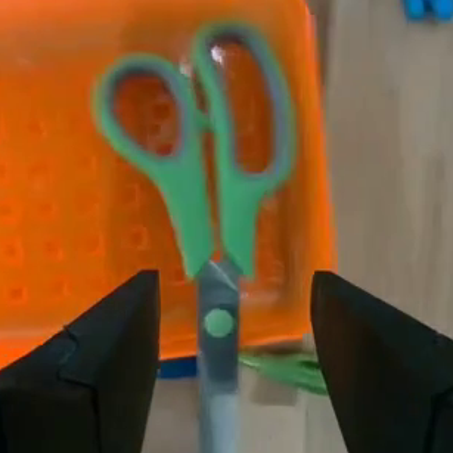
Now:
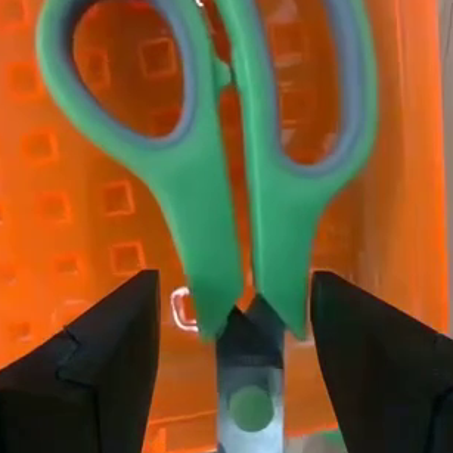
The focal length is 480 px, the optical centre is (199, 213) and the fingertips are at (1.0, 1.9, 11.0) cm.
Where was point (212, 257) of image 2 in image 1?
[193, 226]
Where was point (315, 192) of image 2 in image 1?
[258, 188]
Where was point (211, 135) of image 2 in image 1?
[195, 155]
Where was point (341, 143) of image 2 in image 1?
[273, 160]
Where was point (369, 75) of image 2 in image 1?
[287, 124]
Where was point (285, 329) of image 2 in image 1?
[236, 276]
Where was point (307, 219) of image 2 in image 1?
[253, 205]
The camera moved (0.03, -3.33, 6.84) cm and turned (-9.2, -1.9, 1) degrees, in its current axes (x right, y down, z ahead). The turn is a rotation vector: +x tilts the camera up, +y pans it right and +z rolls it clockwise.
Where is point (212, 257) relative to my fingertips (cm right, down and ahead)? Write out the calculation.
Same point in image 1: (193, 226)
Lens distortion: small
With the camera's turn undone = (193, 226) rotated by (9.2, 1.9, -1) degrees = (209, 148)
Parallax in y = 148 − 257 = -109 px
Pixels from centre = 148 − 213 = -65 px
Depth = (focal length × move down − pixels from centre × move ahead) ÷ parallax = (480 × (-3.33) − (-65) × 6.84) ÷ (-109) = (-1598.4 − (-444.6)) ÷ (-109) = -1153.8 ÷ (-109) = 10.6 cm
Right of the camera = (x − centre x) × depth ÷ focal length = (212 − 199) × 10.6 ÷ 480 = 0.3 cm
Down from the camera = (y − centre y) × depth ÷ focal length = (257 − 213) × 10.6 ÷ 480 = 1.0 cm
Offset = (right, down, depth) − fingertips = (0.3, 1.0, 10.6) − (1.0, 1.9, 11.0) = (-0.7, -0.9, -0.4) cm
Between the fingers? maybe
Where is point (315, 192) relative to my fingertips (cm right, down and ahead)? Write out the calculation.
Same point in image 1: (258, 188)
Lens distortion: small
With the camera's turn undone = (258, 188) rotated by (9.2, 1.9, -1) degrees = (275, 108)
Parallax in y = 108 − 192 = -84 px
Pixels from centre = 108 − 213 = -105 px
Depth = (focal length × move down − pixels from centre × move ahead) ÷ parallax = (480 × (-3.33) − (-105) × 6.84) ÷ (-84) = (-1598.4 − (-718.2)) ÷ (-84) = -880.2 ÷ (-84) = 10.5 cm
Right of the camera = (x − centre x) × depth ÷ focal length = (315 − 199) × 10.5 ÷ 480 = 2.5 cm
Down from the camera = (y − centre y) × depth ÷ focal length = (192 − 213) × 10.5 ÷ 480 = -0.5 cm
Offset = (right, down, depth) − fingertips = (2.5, -0.5, 10.5) − (1.0, 1.9, 11.0) = (1.5, -2.4, -0.5) cm
Between the fingers? no
